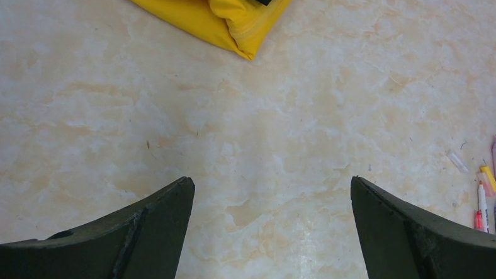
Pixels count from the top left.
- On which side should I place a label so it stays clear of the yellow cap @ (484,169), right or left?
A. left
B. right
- A.
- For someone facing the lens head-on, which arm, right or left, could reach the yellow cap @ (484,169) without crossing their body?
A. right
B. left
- B.
